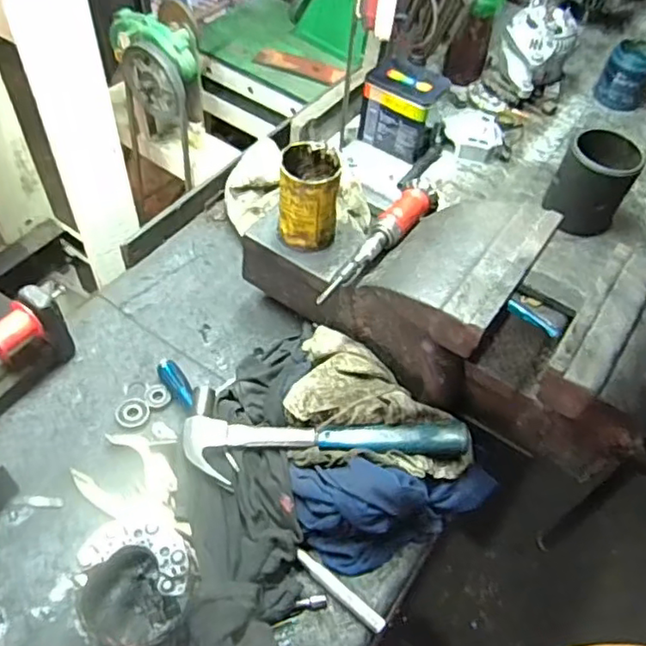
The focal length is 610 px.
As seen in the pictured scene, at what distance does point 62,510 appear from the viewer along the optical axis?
28.06 inches

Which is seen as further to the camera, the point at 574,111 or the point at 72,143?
the point at 574,111

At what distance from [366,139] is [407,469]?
2.085 feet

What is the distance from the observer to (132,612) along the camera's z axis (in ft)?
2.134

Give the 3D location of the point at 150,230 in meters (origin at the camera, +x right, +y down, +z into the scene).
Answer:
(-0.266, -0.143, 0.935)

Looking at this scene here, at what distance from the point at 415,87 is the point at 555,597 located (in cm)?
130.0

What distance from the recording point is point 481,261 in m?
0.633

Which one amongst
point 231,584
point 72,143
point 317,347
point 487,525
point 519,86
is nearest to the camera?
point 231,584

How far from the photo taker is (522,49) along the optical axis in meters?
1.144

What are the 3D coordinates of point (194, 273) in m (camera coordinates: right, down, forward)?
(-0.201, -0.078, 0.952)

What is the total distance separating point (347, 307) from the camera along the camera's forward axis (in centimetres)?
73.0

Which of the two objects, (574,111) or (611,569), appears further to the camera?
(611,569)

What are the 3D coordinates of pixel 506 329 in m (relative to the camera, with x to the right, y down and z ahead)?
(0.218, 0.007, 0.727)

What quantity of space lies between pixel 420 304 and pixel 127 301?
1.580 feet

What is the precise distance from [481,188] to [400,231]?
405 millimetres

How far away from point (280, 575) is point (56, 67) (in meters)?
0.699

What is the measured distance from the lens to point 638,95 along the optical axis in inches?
48.50

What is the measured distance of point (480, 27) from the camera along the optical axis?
114.2 cm

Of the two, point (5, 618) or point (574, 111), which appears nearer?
point (5, 618)

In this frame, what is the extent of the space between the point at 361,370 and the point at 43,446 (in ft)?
1.344

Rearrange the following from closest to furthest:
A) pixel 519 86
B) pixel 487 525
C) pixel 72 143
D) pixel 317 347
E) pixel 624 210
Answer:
1. pixel 317 347
2. pixel 72 143
3. pixel 624 210
4. pixel 519 86
5. pixel 487 525

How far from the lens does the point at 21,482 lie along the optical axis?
0.722 meters

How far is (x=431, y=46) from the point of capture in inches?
42.66
